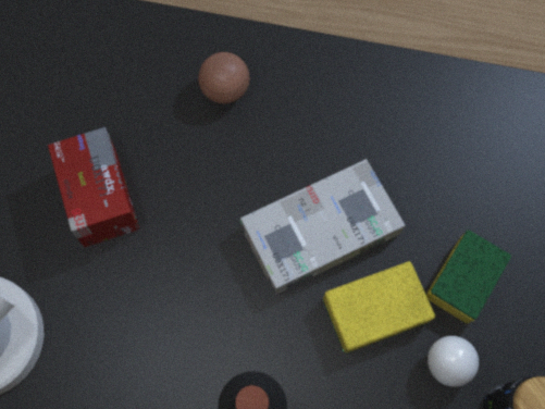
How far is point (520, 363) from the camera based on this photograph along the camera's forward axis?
90.2 centimetres

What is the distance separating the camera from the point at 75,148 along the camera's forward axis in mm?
901

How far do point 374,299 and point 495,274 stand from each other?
14.8cm

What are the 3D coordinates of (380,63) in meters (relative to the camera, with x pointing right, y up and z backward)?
(0.147, 0.193, -1.027)

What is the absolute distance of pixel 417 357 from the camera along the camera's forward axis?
0.902 metres

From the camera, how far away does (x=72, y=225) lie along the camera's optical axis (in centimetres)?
87.0

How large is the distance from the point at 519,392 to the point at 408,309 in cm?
15.8

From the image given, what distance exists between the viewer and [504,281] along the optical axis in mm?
934

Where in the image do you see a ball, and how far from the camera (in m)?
(223, 77), 0.946 m

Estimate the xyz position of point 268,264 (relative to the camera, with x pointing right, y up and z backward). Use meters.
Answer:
(-0.005, -0.072, -0.895)

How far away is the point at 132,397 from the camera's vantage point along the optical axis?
2.890 feet

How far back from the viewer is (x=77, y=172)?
891mm

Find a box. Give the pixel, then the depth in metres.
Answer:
(321, 225), 0.912 metres

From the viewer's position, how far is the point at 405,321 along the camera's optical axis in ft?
2.884

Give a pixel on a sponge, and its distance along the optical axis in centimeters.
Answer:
(378,307), 88.4 centimeters
